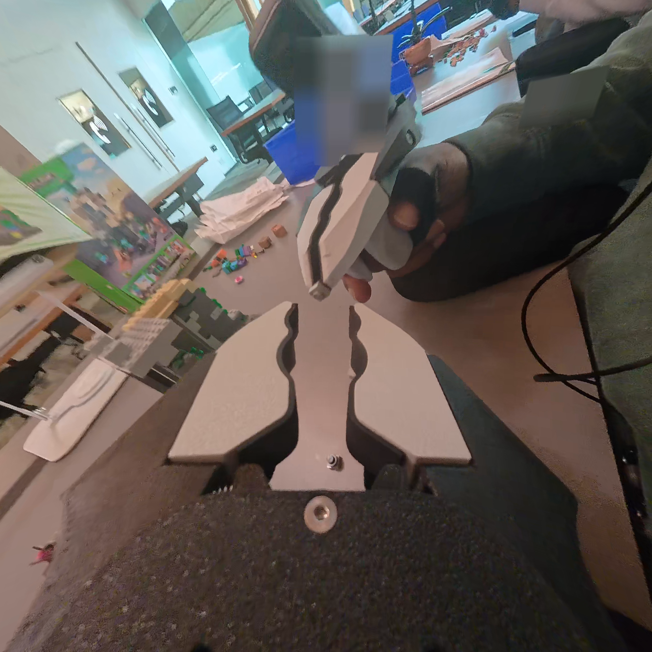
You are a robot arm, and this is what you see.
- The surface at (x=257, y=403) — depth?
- 75 millimeters.
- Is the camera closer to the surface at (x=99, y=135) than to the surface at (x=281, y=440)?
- No.
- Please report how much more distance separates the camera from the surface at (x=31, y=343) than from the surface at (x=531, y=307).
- 1311 millimeters.
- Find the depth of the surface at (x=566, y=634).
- 38 millimeters.
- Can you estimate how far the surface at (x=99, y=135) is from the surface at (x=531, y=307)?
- 5826 millimeters.
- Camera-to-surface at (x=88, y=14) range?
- 3873 millimeters.
